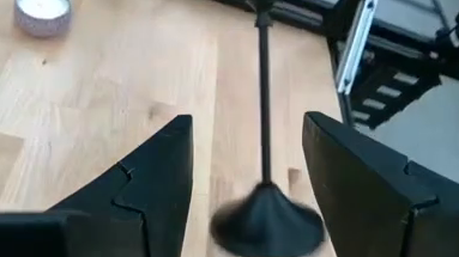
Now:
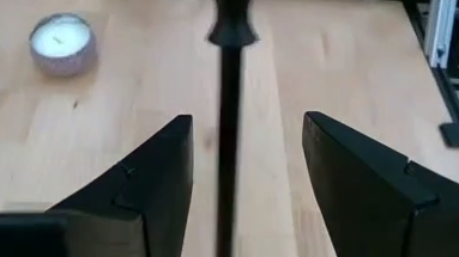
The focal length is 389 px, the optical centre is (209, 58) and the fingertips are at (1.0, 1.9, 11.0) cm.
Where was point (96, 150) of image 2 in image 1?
[57, 102]
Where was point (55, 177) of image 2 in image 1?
[19, 117]
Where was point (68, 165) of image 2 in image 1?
[31, 110]
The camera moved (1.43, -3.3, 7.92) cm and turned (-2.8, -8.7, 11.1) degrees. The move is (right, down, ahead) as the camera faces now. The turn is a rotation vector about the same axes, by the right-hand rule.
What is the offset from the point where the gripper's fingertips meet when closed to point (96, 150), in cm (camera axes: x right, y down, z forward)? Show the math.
Match in image 1: (57, 102)
Lens distortion: small
With the camera's turn undone = (57, 102) rotated by (2.8, 8.7, -11.1) degrees = (131, 103)
Parallax in y = 103 - 150 = -47 px
Pixels from centre = 103 - 58 = 45 px
Depth = (focal length × move down - pixels from centre × move ahead) / parallax = (389 × (-3.3) - 45 × 7.92) / (-47) = (-1283.7 - 356.4) / (-47) = -1640.1 / (-47) = 34.9 cm
Right of the camera = (x - centre x) × depth / focal length = (96 - 209) × 34.9 / 389 = -10.1 cm
Down from the camera = (y - centre y) × depth / focal length = (150 - 58) × 34.9 / 389 = 8.3 cm
Offset = (right, down, depth) - fingertips = (-10.1, 8.3, 34.9) - (1.0, 1.9, 11.0) = (-11.1, 6.4, 23.9) cm
Would closing now pinch that exact spot? no
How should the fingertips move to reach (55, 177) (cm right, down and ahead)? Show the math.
Match in image 1: (19, 117)
Lens distortion: small
With the camera's turn undone = (19, 117) rotated by (2.8, 8.7, -11.1) degrees = (100, 123)
Parallax in y = 123 - 177 = -54 px
Pixels from centre = 123 - 58 = 65 px
Depth = (focal length × move down - pixels from centre × move ahead) / parallax = (389 × (-3.3) - 65 × 7.92) / (-54) = (-1283.7 - 514.8) / (-54) = -1798.5 / (-54) = 33.3 cm
Right of the camera ≈ -13.3 cm
Down from the camera ≈ 10.3 cm
Offset = (right, down, depth) - fingertips = (-13.3, 10.3, 33.3) - (1.0, 1.9, 11.0) = (-14.3, 8.4, 22.3) cm
Would closing now pinch that exact spot? no
